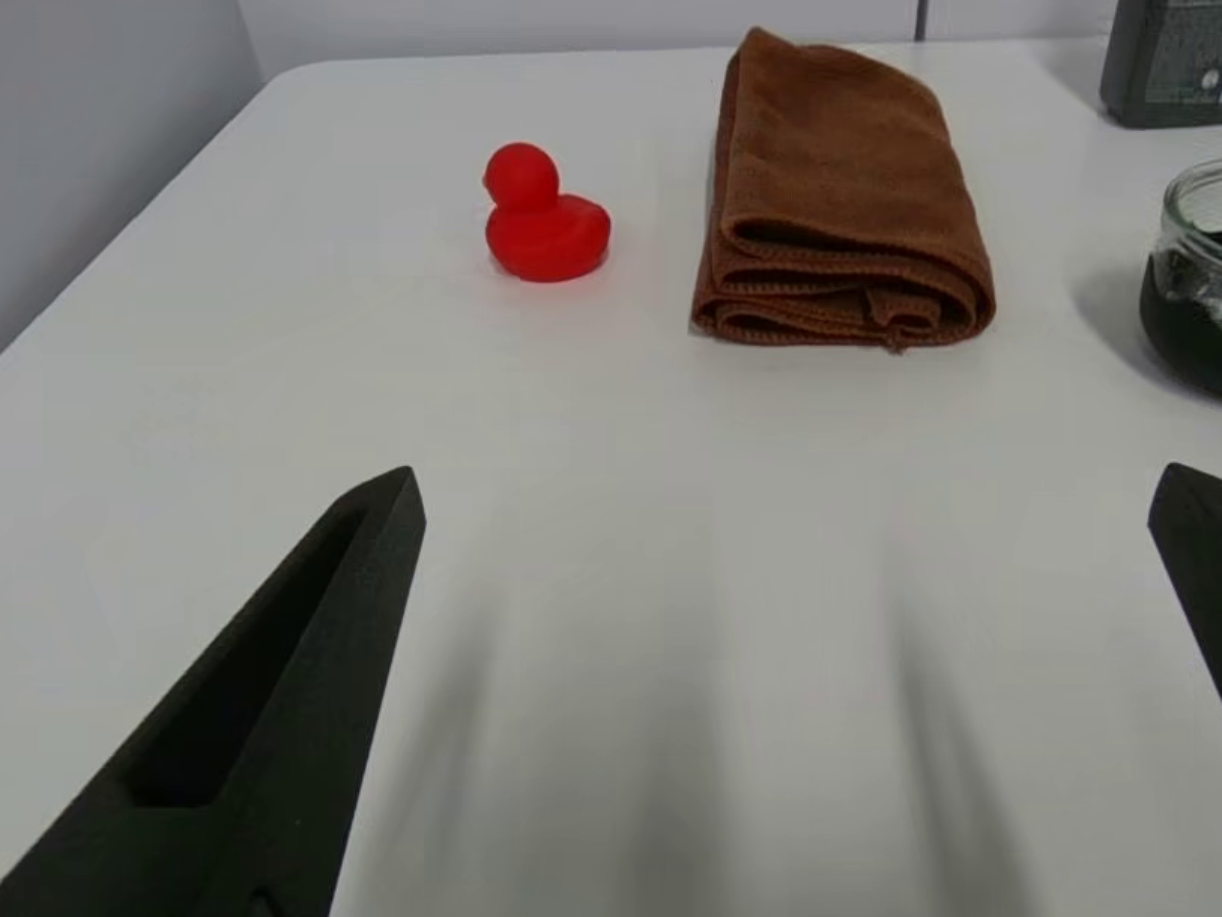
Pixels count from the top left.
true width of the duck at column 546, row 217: 36 millimetres
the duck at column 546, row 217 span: 51 millimetres
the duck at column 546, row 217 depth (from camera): 357 millimetres
